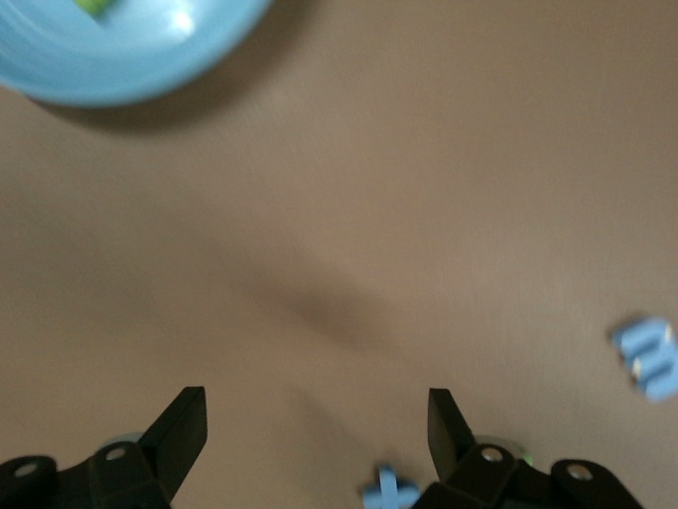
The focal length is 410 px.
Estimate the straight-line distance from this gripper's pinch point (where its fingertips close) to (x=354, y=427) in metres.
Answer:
0.061

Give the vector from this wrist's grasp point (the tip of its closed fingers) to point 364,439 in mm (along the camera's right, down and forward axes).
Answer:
(22, 33, 53)

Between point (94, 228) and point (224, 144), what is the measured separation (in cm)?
8.2

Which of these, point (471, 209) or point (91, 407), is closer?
point (471, 209)

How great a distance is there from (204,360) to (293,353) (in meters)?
0.048

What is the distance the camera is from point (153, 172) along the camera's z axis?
0.683 ft

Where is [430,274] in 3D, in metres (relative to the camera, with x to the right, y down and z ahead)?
(0.044, 0.008, 0.207)

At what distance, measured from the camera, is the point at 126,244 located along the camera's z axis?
0.213m

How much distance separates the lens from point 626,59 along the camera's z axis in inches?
7.55

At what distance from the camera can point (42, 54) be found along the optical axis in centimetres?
19.6

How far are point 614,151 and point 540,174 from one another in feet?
0.120

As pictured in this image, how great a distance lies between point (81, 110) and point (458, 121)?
0.189 metres

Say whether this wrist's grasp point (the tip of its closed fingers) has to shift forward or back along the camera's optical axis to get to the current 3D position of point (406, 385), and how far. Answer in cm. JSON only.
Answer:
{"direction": "forward", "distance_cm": 4.9}

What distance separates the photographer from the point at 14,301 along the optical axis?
219 millimetres

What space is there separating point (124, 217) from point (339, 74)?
0.431 ft

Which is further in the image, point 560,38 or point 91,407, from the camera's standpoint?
point 91,407

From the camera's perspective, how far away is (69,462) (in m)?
0.227

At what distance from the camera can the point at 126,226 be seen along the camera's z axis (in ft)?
0.695

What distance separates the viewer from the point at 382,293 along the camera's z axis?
20.9 centimetres

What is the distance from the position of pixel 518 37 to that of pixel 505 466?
0.611 ft

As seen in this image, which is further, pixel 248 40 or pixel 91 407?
pixel 91 407

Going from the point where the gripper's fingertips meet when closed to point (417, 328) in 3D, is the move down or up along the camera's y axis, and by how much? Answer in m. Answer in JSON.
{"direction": "up", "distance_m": 0.027}

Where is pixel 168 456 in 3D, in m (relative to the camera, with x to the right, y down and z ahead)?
(-0.052, 0.059, 0.121)

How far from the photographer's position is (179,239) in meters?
0.211

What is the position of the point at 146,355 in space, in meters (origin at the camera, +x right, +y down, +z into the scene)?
(-0.105, 0.052, 0.219)
